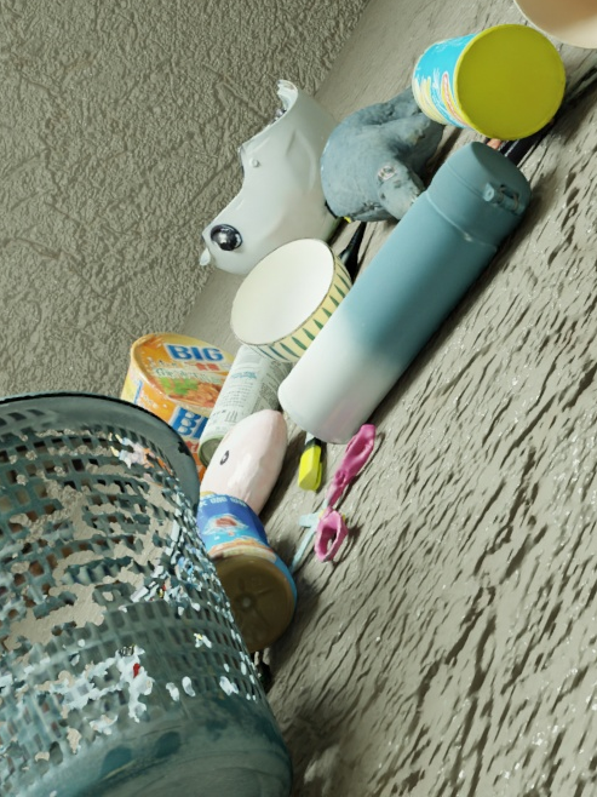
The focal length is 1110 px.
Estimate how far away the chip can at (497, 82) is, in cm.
79.6
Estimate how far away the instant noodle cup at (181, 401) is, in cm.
116.4
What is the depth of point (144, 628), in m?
0.985
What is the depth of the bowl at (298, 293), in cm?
100.4
